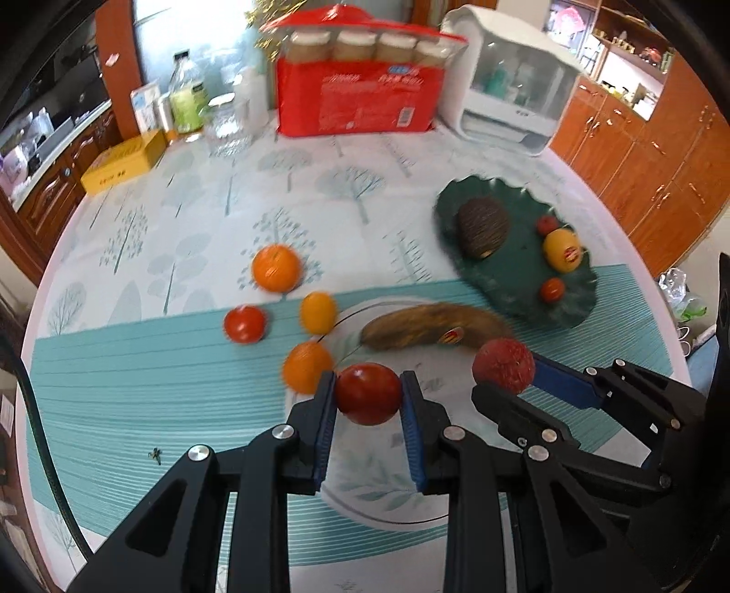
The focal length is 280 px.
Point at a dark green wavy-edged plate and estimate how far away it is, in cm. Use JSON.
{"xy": [510, 277], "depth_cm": 28.3}
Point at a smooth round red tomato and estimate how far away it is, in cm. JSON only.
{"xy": [368, 394], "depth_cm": 10.5}
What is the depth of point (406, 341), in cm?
22.1
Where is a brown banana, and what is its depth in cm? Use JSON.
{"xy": [439, 322], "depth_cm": 22.0}
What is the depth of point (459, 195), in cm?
32.7
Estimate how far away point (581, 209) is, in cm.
41.1
